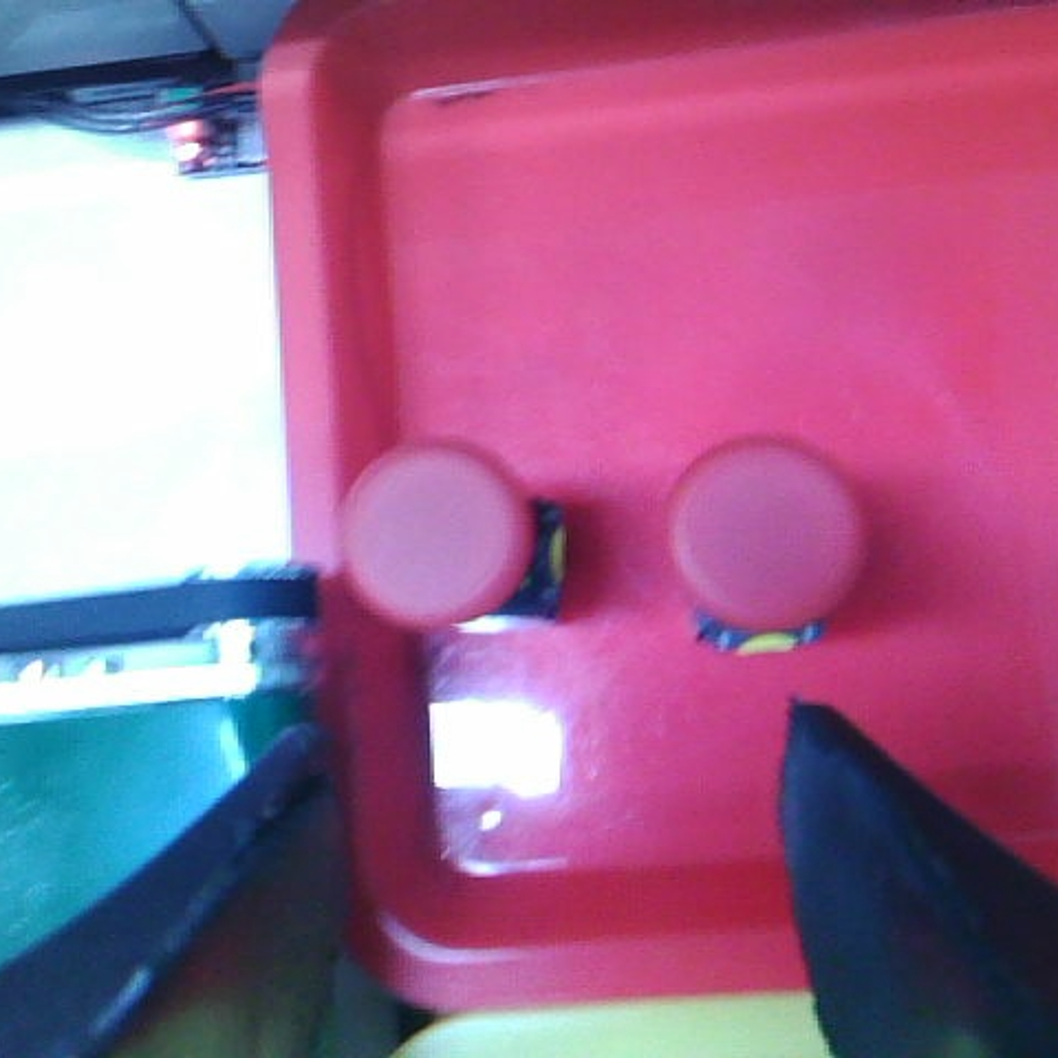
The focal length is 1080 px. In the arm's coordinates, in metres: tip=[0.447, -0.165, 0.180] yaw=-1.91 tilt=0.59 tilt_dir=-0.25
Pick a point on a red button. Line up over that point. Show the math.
Red button: at (763, 519)
Spot straight below the gripper: (611, 773)
Gap right in the image ≈ 0.032 m
Gap up in the image ≈ 0.047 m
Image right, in the arm's axes = (cos(yaw), sin(yaw)) = (cos(-1.91), sin(-1.91)) = (-0.333, -0.943)
Image up, in the arm's axes = (-sin(yaw), cos(yaw)) = (0.943, -0.333)
Move = gap right × image right + gap up × image up = 0.032 × (-0.333, -0.943) + 0.047 × (0.943, -0.333) = (0.034, -0.046) m
New position = tip + move = (0.447, -0.165) + (0.034, -0.046) = (0.481, -0.211) m
Distance to move = √(0.034² + (-0.046)²) = 0.057 m
Lined up already (within 0.02 m)? 0.057 ≥ 0.02, so no
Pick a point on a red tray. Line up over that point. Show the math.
Red tray: at (596, 241)
Spot straight below the gripper: (611, 773)
Gap right in the image ≈ 0.001 m
Gap up in the image ≈ 0.142 m
Image right, in the arm's axes = (cos(yaw), sin(yaw)) = (cos(-1.91), sin(-1.91)) = (-0.333, -0.943)
Image up, in the arm's axes = (-sin(yaw), cos(yaw)) = (0.943, -0.333)
Move = gap right × image right + gap up × image up = 0.001 × (-0.333, -0.943) + 0.142 × (0.943, -0.333) = (0.134, -0.048) m
New position = tip + move = (0.447, -0.165) + (0.134, -0.048) = (0.581, -0.213) m
Distance to move = √(0.134² + (-0.048)²) = 0.142 m
Lined up already (within 0.02 m)? 0.142 ≥ 0.02, so no
